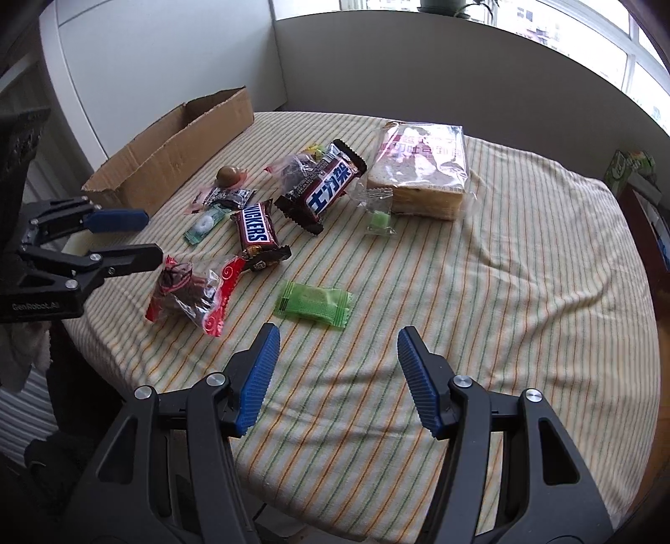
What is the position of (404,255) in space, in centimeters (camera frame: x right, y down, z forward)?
(4.7, -0.6, 17.8)

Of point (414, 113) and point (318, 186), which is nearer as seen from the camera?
point (318, 186)

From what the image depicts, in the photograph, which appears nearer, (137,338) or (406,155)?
(137,338)

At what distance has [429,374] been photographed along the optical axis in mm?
74

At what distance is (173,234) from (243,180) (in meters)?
0.092

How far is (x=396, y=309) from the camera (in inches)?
6.09

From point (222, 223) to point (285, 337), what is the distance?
12.5 cm

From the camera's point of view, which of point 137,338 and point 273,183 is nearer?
point 137,338

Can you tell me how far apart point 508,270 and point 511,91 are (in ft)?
2.078

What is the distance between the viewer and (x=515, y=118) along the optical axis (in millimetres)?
501

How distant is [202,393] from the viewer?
6.3cm

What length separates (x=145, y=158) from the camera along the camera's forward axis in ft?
1.026

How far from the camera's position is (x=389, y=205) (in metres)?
0.185

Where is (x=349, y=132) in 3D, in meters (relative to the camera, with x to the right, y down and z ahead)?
(0.015, -0.164, 0.295)

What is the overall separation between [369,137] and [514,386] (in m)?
0.288

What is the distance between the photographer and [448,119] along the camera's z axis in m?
0.609

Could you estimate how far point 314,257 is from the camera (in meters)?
0.183

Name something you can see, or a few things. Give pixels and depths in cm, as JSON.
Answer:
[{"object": "bread pack", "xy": [423, 171], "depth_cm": 18.6}, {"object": "green candy", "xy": [316, 303], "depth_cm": 15.9}]
